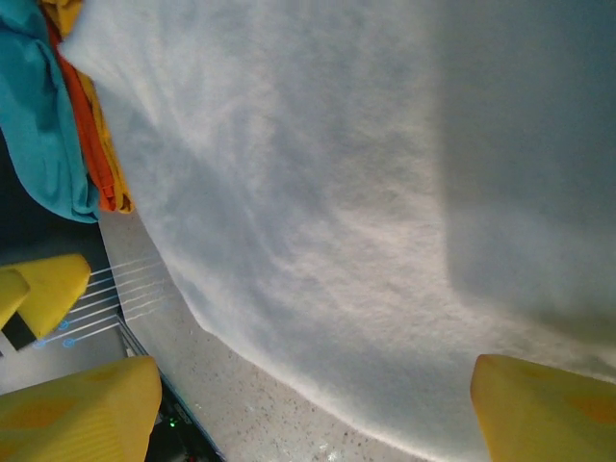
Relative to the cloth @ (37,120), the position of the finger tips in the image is lower.
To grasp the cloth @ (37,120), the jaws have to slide left.
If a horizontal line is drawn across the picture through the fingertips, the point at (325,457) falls below it.
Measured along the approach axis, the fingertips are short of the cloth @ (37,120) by 26.3cm.
